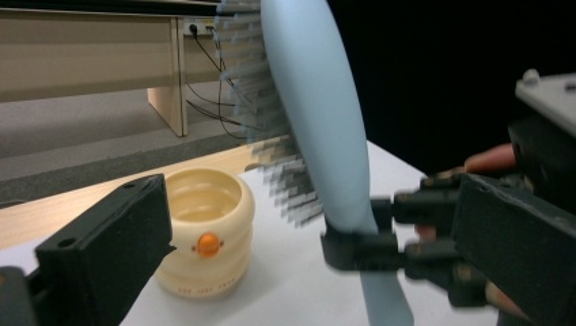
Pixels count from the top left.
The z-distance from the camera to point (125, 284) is 6.9 cm.
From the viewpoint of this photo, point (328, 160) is 12.8 cm away.
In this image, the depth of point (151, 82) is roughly 154.8 cm.
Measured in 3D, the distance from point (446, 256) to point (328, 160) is 7.2 cm.
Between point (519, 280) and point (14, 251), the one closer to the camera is point (519, 280).
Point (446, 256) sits 13.6 cm from the camera.
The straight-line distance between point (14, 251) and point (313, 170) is 35.6 cm.
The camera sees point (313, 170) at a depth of 13.3 cm.
